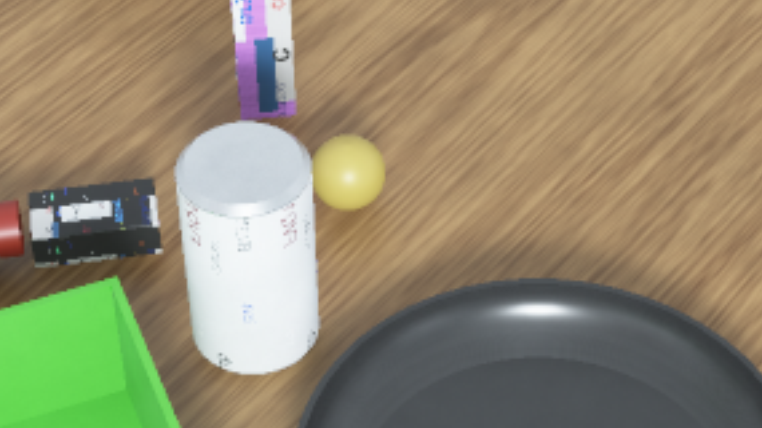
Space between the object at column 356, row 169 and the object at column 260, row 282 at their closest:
5.5 cm
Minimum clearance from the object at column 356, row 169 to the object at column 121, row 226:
8.5 cm
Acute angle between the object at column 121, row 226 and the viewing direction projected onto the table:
82°
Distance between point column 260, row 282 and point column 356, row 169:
13.0 cm
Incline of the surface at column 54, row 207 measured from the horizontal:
0°
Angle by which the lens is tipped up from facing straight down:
45°
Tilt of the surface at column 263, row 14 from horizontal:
90°
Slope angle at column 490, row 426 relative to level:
0°
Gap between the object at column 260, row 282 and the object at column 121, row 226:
4.5 cm
